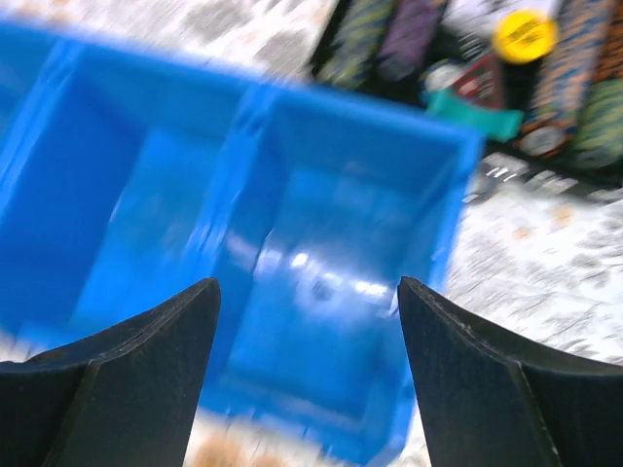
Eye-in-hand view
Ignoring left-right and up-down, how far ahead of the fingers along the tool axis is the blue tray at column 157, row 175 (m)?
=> 0.205 meters
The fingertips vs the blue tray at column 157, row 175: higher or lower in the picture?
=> lower
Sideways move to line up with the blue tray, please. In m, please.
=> left 0.151 meters
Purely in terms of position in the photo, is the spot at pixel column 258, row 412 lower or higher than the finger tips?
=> lower
